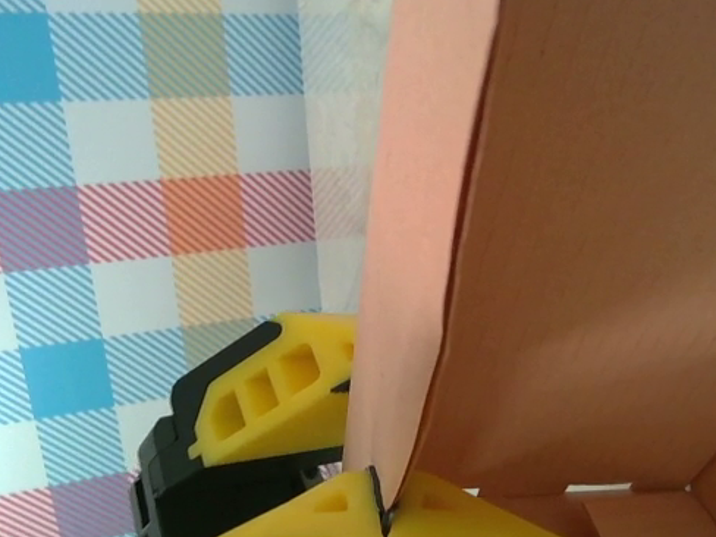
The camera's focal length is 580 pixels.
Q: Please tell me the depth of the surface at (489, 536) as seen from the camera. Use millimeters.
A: 68 millimeters
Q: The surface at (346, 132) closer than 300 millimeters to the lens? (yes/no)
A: no
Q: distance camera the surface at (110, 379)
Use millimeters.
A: 686 millimeters
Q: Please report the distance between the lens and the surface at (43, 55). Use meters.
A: 0.611 meters
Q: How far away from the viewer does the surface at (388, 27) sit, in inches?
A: 14.2 inches
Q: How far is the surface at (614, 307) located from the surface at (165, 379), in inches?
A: 26.3 inches
